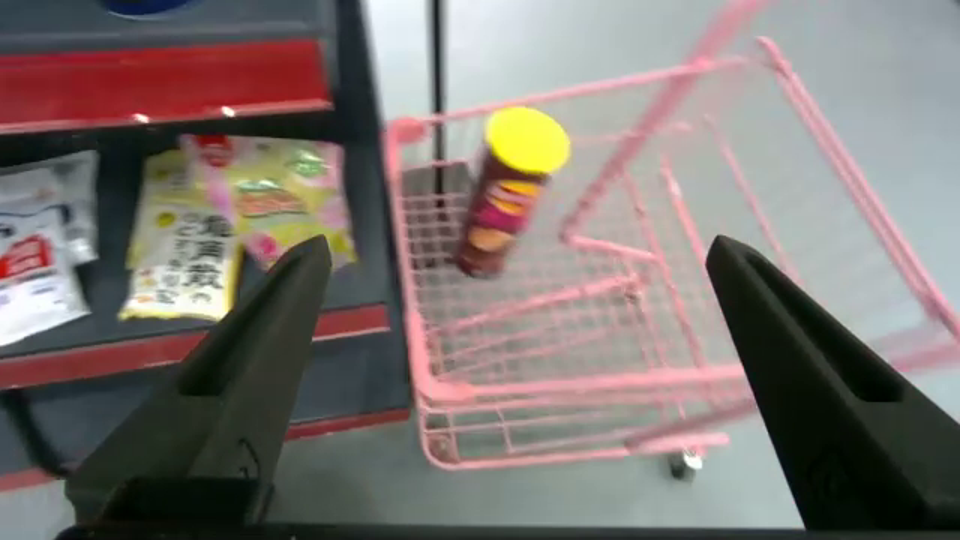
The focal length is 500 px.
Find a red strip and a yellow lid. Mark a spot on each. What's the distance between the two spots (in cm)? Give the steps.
Red strip: at (68, 90), depth: about 28.1 cm
Yellow lid: at (528, 140), depth: about 42.1 cm
Offset in the image plane: about 27.6 cm
Depth offset = 42.1 - 28.1 = 14.0 cm
Total distance = sqrt(offset in the image plane^2 + depth offset^2) = sqrt(27.6^2 + 14.0^2) = 30.9 cm
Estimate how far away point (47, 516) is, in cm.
92.7
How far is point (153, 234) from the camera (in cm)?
65.5
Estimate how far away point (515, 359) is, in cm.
114.9
